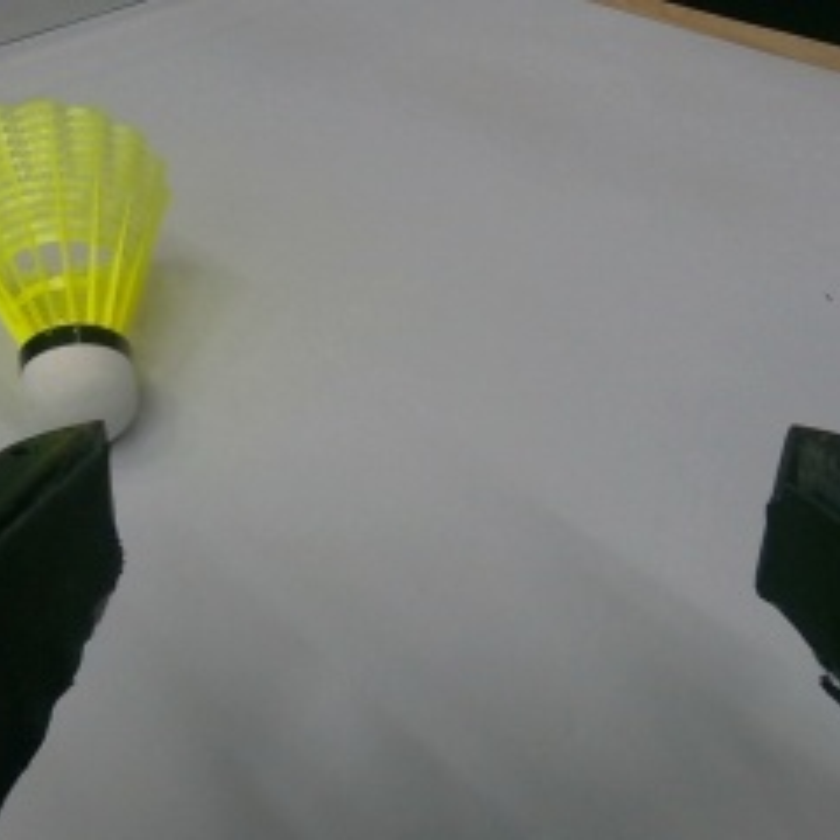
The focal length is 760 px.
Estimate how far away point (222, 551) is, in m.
0.17
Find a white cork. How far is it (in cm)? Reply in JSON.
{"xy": [85, 383], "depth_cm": 17.9}
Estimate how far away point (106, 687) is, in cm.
15.0
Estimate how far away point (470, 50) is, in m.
0.36
